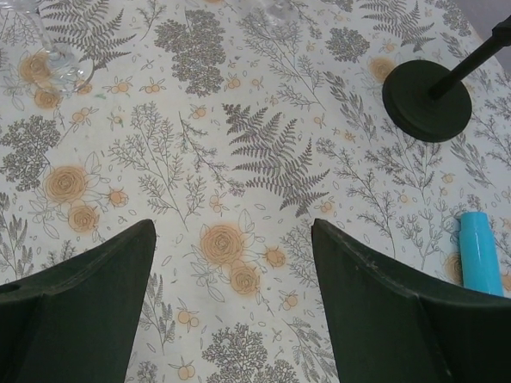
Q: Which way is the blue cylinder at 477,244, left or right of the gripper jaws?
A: right
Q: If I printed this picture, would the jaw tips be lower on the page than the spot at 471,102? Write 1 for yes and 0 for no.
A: 1
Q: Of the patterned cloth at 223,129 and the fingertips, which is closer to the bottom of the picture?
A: the fingertips
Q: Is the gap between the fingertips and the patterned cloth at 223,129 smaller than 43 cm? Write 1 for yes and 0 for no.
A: 1
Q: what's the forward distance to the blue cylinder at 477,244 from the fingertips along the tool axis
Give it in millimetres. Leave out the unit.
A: 99
